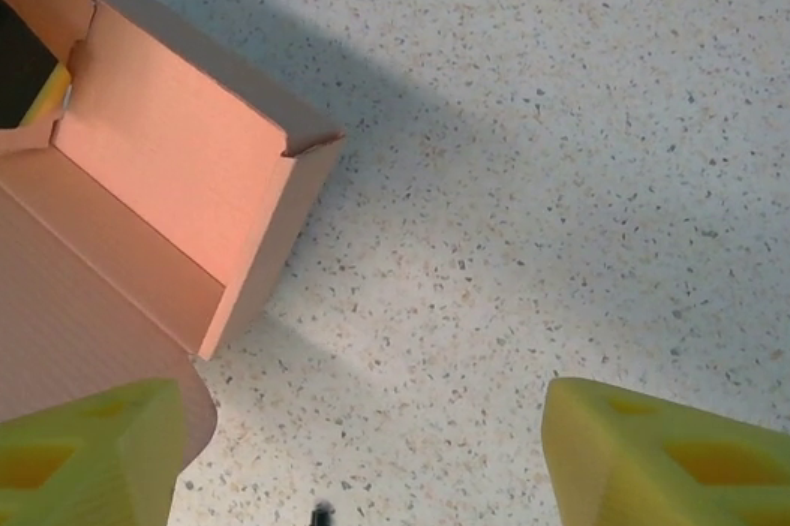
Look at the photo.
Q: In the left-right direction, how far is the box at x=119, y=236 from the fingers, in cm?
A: Something like 11.1 cm left.
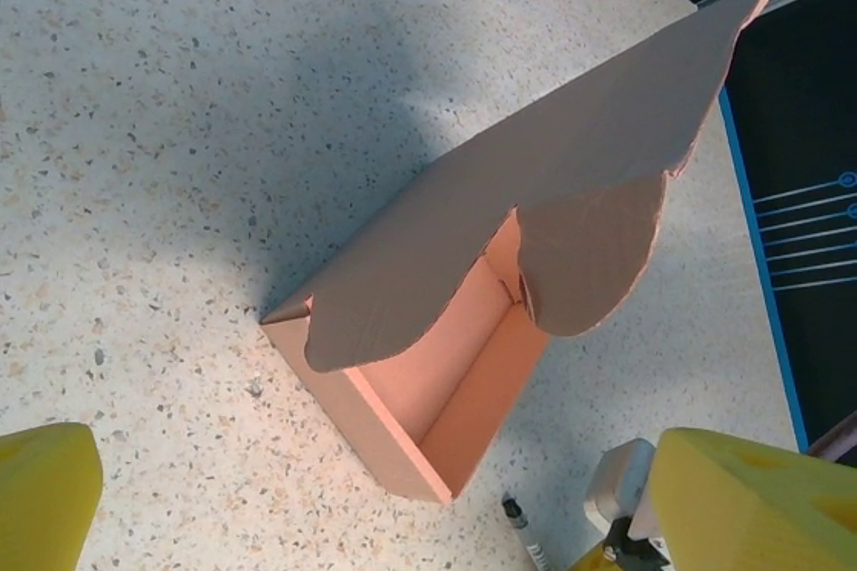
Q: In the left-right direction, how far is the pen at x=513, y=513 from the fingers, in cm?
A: Something like 7.7 cm right.
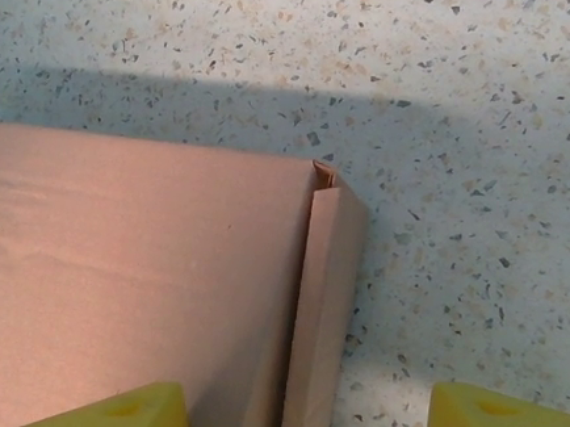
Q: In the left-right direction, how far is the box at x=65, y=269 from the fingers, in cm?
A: Something like 5.5 cm left.
